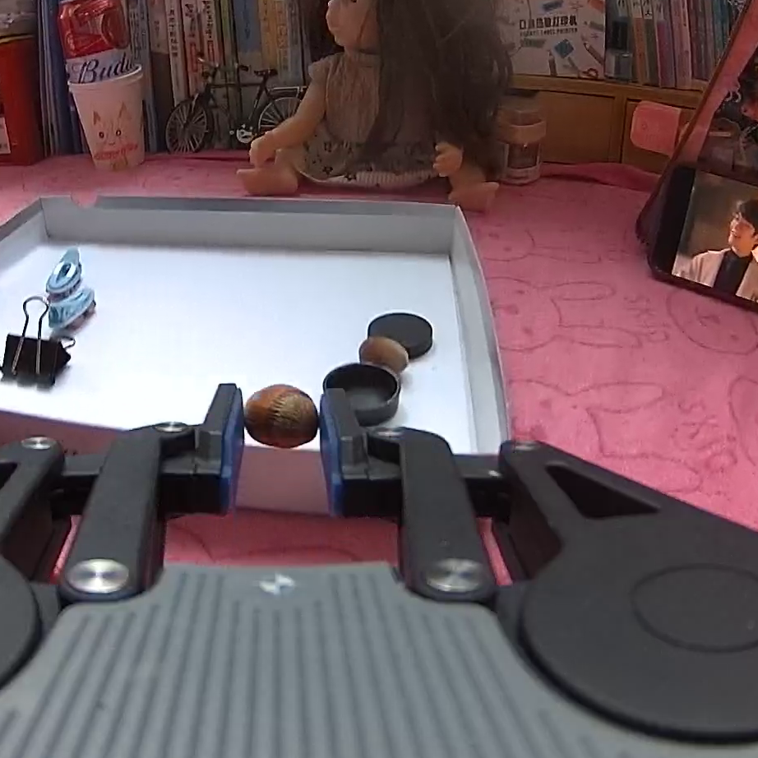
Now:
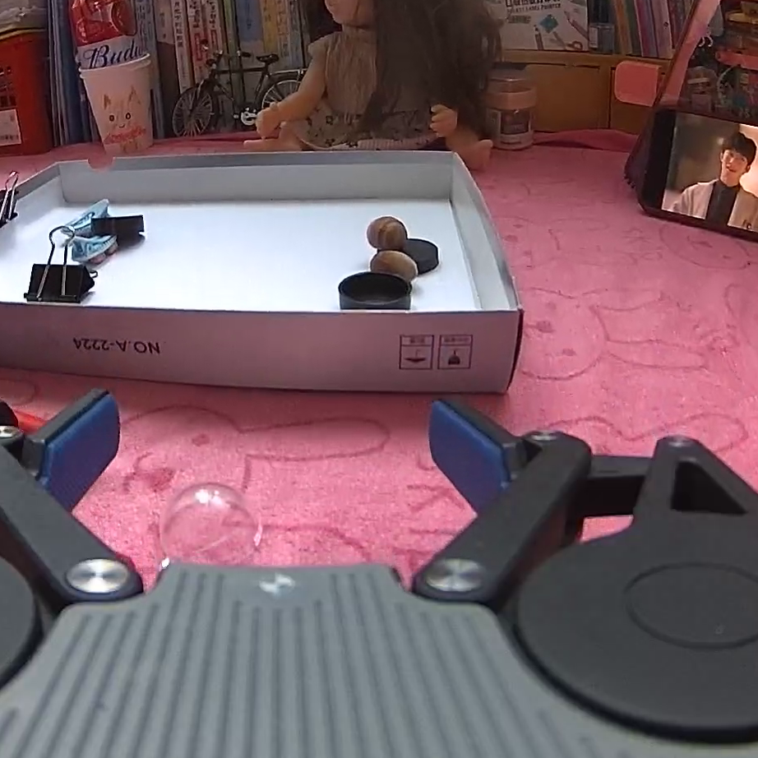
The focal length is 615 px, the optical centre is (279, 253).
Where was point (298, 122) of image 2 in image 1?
[295, 149]
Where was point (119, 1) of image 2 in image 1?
[110, 11]
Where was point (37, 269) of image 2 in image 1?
[11, 340]
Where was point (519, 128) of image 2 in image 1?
[527, 162]
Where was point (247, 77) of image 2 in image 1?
[244, 92]
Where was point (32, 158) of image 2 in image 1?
[21, 171]
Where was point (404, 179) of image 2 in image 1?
[402, 233]
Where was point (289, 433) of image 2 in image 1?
[262, 563]
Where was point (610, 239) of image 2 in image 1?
[615, 312]
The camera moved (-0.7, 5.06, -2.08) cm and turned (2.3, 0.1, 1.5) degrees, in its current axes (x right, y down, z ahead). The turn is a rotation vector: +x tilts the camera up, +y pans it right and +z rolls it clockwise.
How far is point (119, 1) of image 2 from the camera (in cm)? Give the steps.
Match in image 1: (110, 11)
Lens distortion: too large to triangulate
Depth by eye ≈ 57.7 cm
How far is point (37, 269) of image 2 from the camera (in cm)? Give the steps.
Match in image 1: (11, 340)
Lens distortion: too large to triangulate
Depth by eye ≈ 30.8 cm
